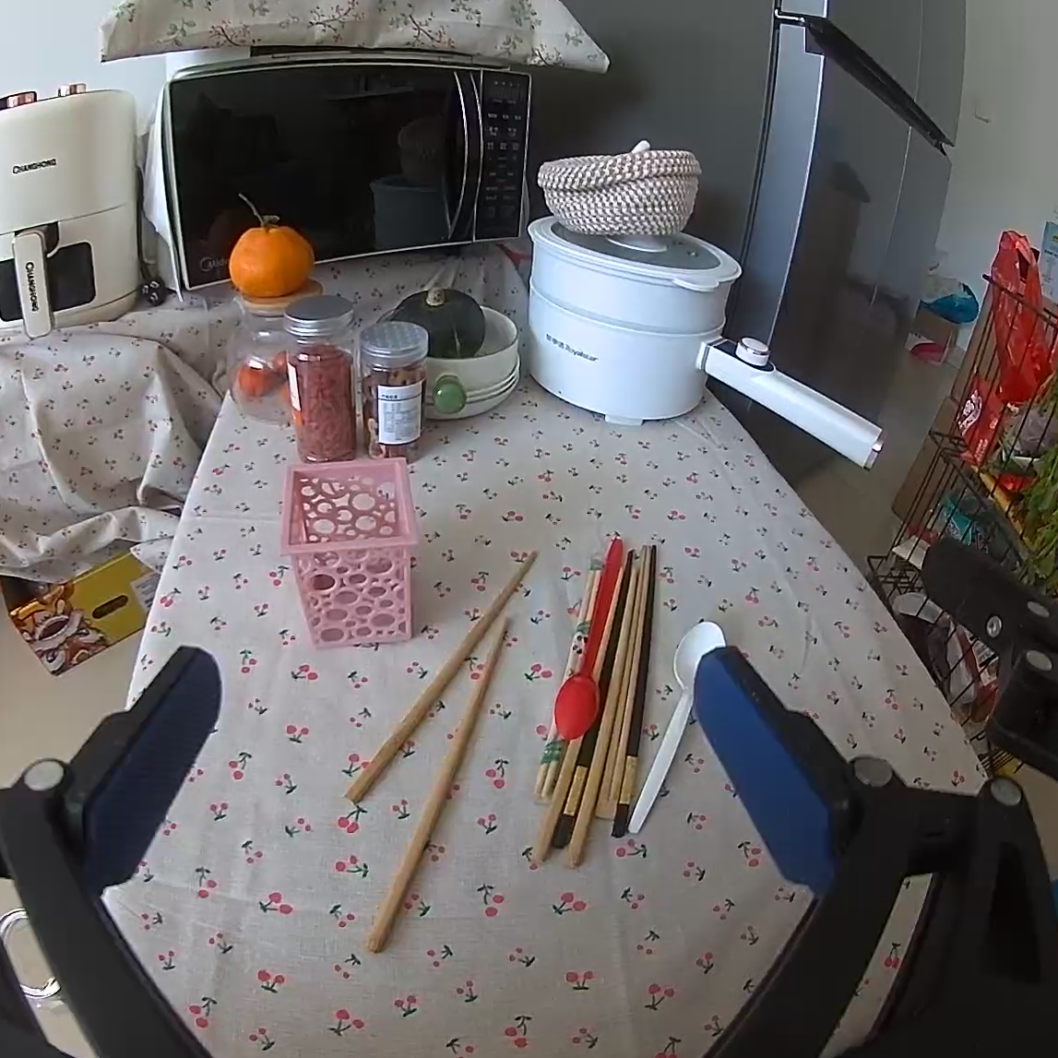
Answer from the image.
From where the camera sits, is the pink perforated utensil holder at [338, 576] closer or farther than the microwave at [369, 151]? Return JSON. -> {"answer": "closer"}
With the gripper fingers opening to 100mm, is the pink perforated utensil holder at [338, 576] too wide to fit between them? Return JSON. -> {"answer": false}
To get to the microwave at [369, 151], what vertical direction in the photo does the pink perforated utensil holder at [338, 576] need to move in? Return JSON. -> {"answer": "up"}
